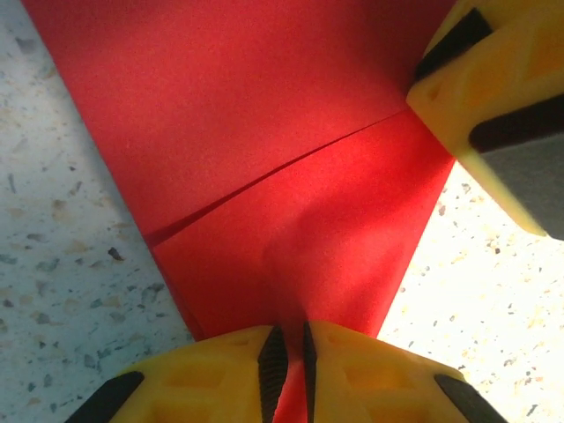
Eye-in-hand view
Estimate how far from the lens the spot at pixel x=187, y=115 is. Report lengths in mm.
Approximately 73mm.
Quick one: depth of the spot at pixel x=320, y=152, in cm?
Close to 8.3cm.
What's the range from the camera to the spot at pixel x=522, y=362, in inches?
It's about 4.8in away.
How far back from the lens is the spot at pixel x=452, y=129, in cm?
6.2cm.
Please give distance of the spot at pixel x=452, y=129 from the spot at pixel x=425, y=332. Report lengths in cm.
approx 7.0cm
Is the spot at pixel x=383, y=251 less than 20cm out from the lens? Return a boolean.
True
